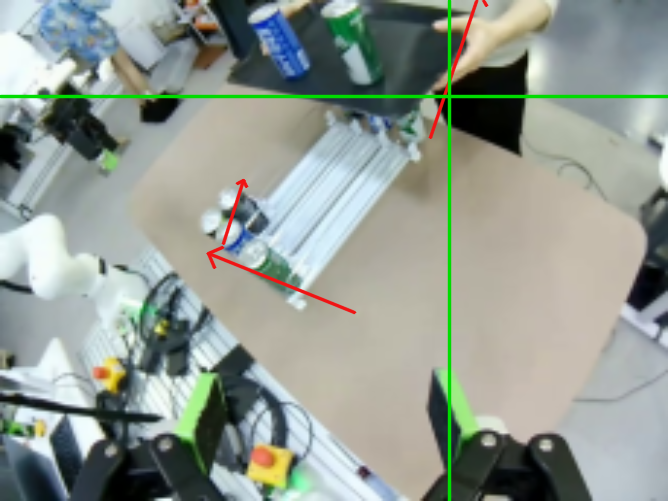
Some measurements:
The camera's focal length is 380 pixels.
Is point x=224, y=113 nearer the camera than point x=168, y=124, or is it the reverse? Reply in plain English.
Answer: The closer one is point x=224, y=113.
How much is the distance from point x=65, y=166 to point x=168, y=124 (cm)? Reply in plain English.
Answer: That's roughly 178.7 centimeters.
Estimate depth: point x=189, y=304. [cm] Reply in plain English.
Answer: It's 97.4 centimeters away.
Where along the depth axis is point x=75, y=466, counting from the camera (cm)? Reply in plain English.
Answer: The camera is 81.1 centimeters from point x=75, y=466.
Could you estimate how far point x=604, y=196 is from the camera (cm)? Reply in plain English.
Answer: Approximately 138.5 centimeters.
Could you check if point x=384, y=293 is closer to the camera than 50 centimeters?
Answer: nope
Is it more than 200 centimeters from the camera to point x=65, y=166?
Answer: yep
